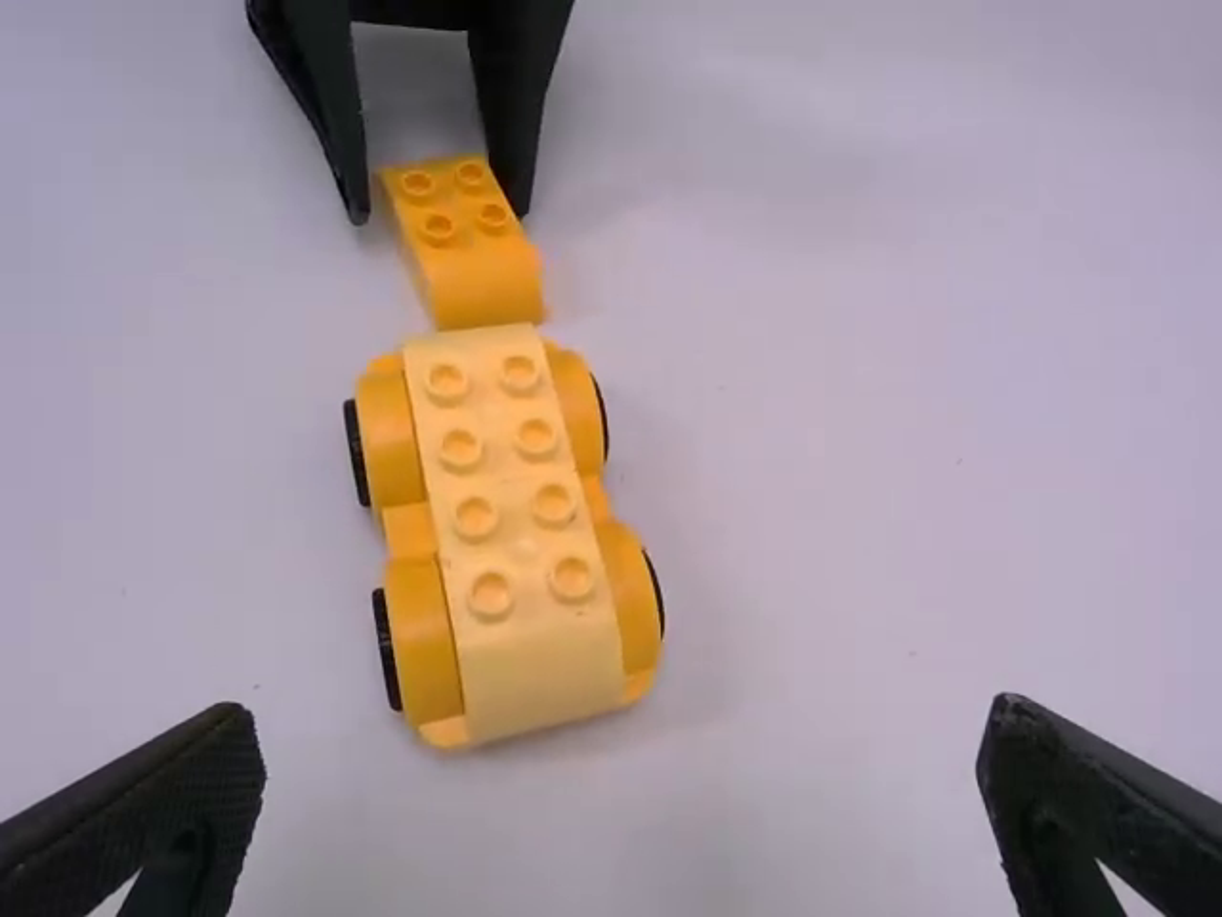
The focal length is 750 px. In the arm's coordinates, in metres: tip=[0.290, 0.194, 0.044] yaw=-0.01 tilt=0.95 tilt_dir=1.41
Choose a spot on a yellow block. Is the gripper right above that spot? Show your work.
Yellow block: pixel (468, 253)
Where the gripper would land: (542, 794)
Gap right in the picture ≈ -0.029 m
Gap up in the picture ≈ 0.133 m
Picture right, in the arm's axes = (cos(yaw), sin(yaw)) = (cos(-0.01), sin(-0.01)) = (1.000, -0.010)
Picture up, in the arm's axes = (-sin(yaw), cos(yaw)) = (0.010, 1.000)
Move = gap right × picture right + gap up × picture up = -0.029 × (1.000, -0.010) + 0.133 × (0.010, 1.000) = (-0.028, 0.133) m
Goal = tip + move = (0.290, 0.194) + (-0.028, 0.133) = (0.262, 0.327) m
Distance to move = √((-0.028)² + 0.133²) = 0.136 m
Lined up (within 0.02 m)? 0.136 ≥ 0.02, so no
